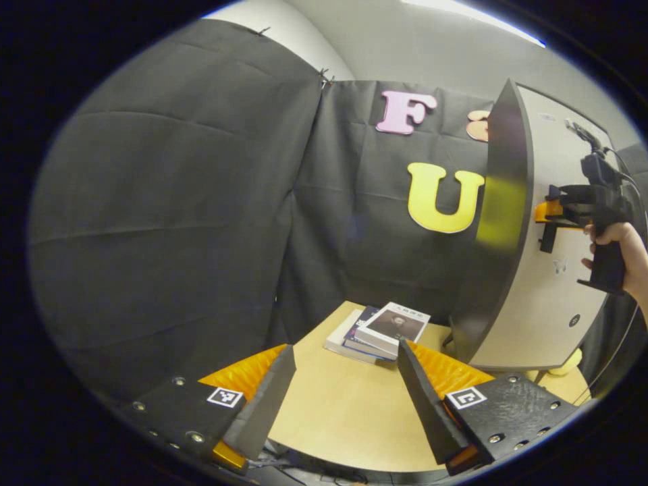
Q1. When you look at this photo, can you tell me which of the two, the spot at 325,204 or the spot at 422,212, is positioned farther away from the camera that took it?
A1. The spot at 325,204 is the more distant one.

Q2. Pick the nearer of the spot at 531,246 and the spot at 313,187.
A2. The spot at 531,246 is nearer the lens.

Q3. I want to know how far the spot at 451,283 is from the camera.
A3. 84.3cm, roughly.

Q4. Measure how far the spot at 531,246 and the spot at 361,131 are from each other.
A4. About 98.7cm apart.

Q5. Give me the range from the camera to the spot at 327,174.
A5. The spot at 327,174 sits about 105.5cm away.

